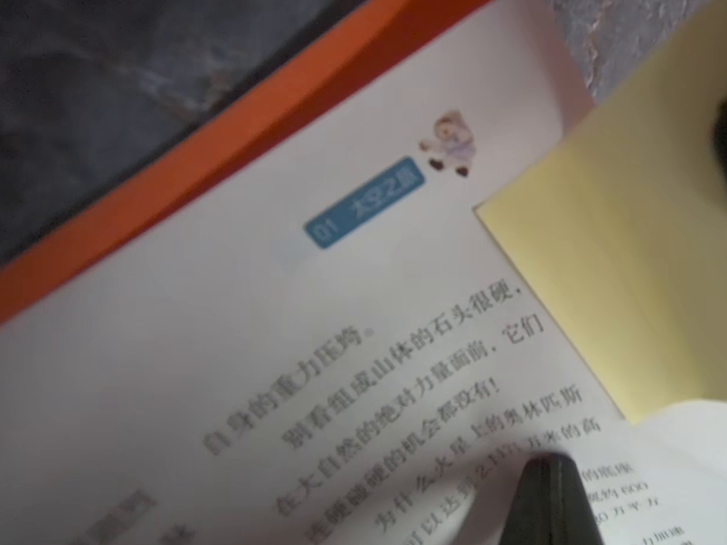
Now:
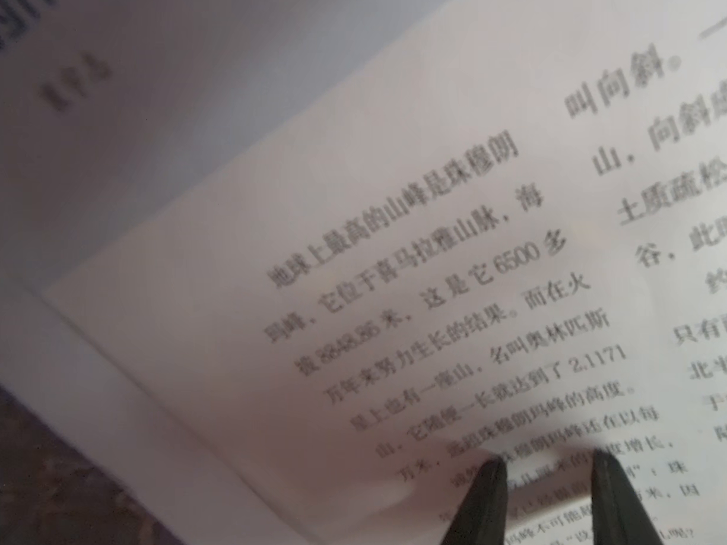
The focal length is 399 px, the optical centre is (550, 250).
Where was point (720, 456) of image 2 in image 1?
out of view
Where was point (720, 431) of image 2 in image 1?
out of view
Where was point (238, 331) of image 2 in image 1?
out of view
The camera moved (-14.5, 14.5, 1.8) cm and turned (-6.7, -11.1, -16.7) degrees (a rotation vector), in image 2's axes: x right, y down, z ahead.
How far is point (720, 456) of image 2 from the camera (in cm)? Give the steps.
In image 1: out of view, so can't triangulate
Estimated depth ≈ 9.2 cm
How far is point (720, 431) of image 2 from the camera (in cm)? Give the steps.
In image 1: out of view, so can't triangulate
Estimated depth ≈ 8.9 cm
